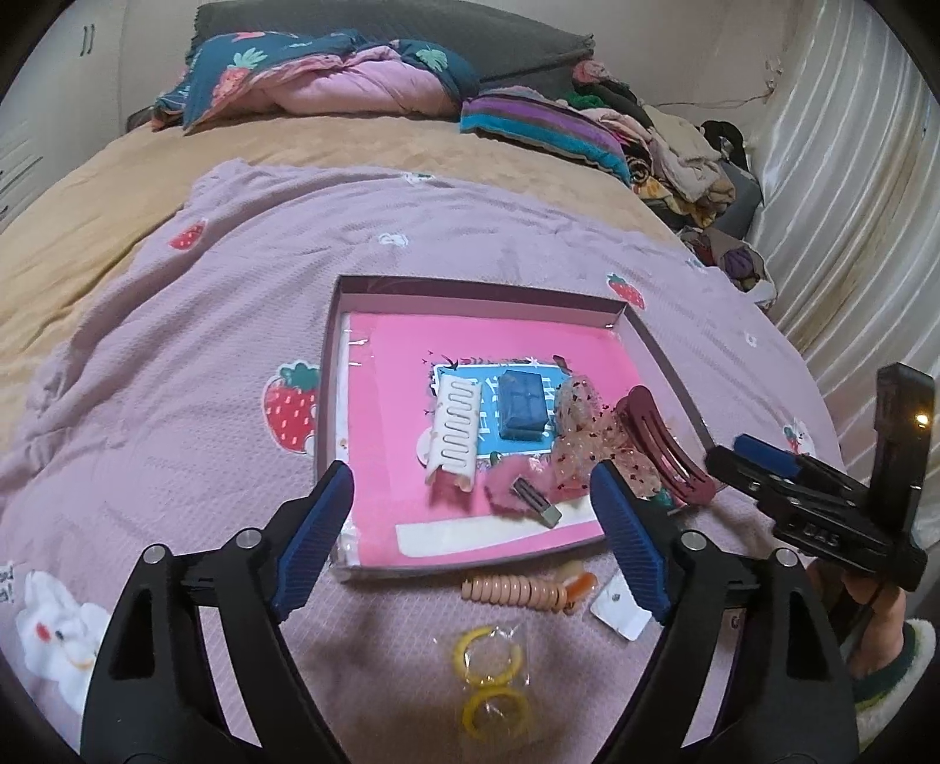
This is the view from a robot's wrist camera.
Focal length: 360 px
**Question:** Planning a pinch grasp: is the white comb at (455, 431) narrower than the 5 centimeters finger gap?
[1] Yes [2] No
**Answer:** [1] Yes

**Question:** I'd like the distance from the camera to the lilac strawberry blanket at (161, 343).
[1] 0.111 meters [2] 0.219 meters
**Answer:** [2] 0.219 meters

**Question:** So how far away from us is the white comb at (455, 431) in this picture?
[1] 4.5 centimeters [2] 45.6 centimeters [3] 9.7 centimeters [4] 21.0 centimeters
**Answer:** [4] 21.0 centimeters

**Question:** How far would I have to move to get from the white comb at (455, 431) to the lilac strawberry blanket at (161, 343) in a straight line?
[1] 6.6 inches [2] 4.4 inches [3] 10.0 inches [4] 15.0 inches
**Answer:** [3] 10.0 inches

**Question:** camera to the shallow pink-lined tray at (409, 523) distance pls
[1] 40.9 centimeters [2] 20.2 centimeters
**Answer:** [2] 20.2 centimeters

